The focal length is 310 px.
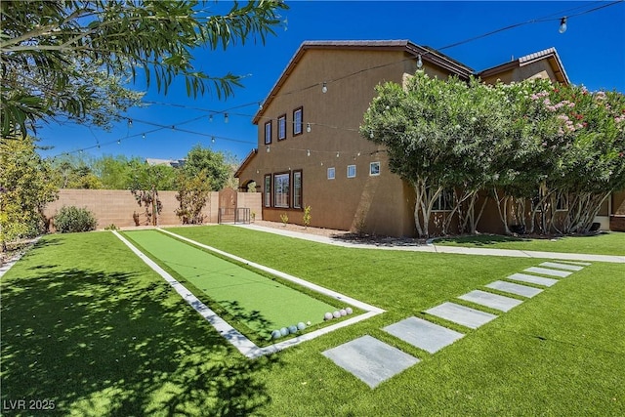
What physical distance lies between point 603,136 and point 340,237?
1023 cm

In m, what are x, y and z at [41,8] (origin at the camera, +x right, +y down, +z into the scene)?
(-1.73, -1.27, 1.95)

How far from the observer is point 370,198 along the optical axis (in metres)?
12.6

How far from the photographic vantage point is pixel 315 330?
3686 mm

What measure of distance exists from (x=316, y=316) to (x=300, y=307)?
44 centimetres

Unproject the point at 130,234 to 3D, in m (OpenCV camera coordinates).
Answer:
(-7.76, 1.12, 13.01)

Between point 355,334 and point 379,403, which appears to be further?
point 355,334

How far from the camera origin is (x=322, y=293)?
16.7 feet

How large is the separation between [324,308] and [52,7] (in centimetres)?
418

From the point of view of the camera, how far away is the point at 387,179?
1188 cm

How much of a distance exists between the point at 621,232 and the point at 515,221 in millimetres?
5760

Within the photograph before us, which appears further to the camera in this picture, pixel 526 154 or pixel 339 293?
pixel 526 154

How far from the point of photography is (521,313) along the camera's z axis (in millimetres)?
4070

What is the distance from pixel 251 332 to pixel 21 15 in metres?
3.40

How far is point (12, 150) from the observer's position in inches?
361

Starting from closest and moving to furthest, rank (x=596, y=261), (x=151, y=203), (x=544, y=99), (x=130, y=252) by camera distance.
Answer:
(x=596, y=261), (x=130, y=252), (x=544, y=99), (x=151, y=203)

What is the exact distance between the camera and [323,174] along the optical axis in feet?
49.7

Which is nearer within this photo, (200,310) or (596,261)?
(200,310)

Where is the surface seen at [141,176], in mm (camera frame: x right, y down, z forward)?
(-9091, -1709, 16203)

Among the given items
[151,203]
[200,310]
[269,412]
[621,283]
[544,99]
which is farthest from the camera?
[151,203]

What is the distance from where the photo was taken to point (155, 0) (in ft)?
5.89

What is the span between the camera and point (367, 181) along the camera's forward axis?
12.7m

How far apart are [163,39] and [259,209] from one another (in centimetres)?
1823
